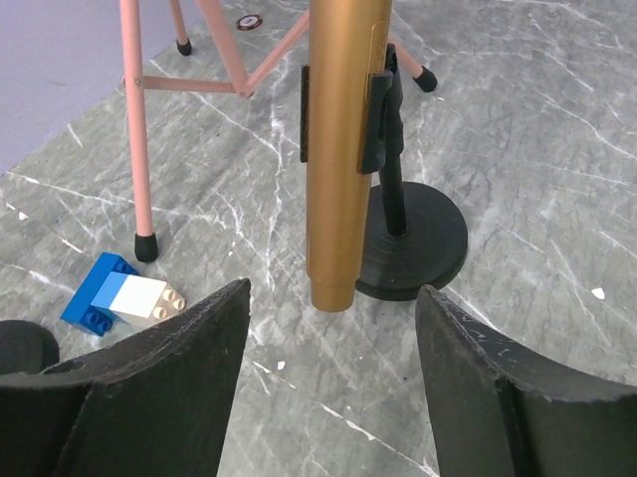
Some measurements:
The gold mic near (338,150) or the blue-and-white block near (122,298): which one is farther away from the camera?
=> the blue-and-white block
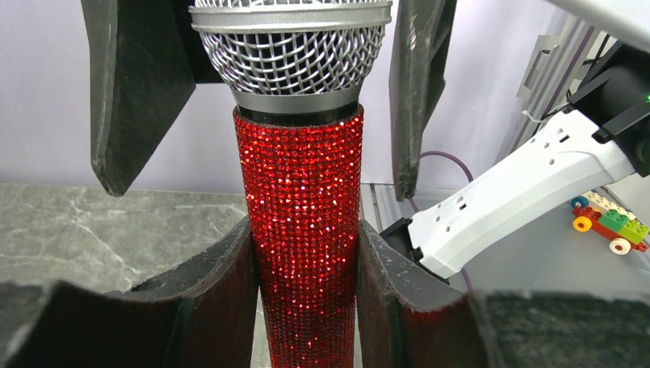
The red microphone near (303,222) or the spot at (645,275): which one is farther away from the camera?
=> the spot at (645,275)
